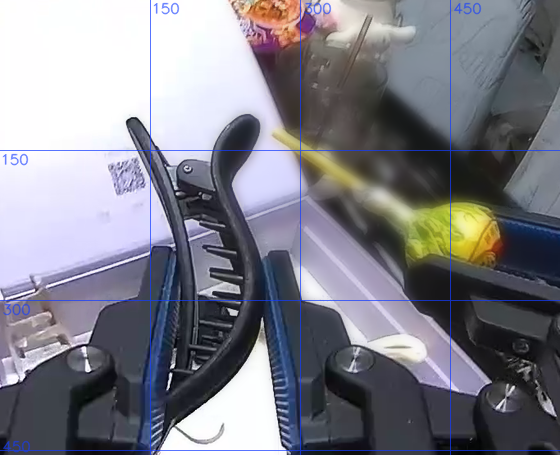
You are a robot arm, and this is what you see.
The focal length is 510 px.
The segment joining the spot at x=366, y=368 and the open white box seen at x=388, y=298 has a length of 21.9 centimeters.
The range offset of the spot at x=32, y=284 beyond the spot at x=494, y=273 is 12.3 centimeters.
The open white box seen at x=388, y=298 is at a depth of 29.6 centimeters.
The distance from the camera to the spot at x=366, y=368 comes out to 8.4 centimeters.
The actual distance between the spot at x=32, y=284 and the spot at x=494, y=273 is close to 22.3 centimeters.
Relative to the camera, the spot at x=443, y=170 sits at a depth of 47.2 centimeters.
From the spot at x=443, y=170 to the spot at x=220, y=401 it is 31.1 centimeters.
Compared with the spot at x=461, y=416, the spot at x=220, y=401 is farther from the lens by 20.2 centimeters.
